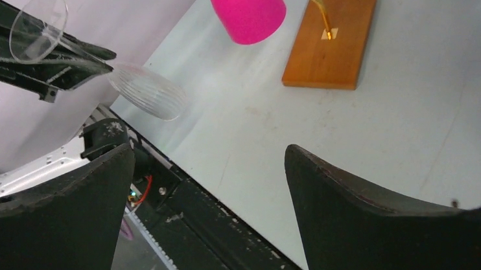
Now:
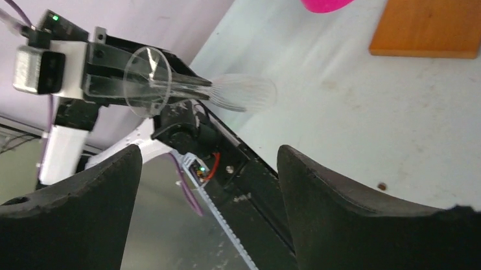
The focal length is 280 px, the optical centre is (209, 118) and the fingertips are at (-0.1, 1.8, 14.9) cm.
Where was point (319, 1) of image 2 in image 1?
[243, 33]
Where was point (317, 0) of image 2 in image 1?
[241, 33]
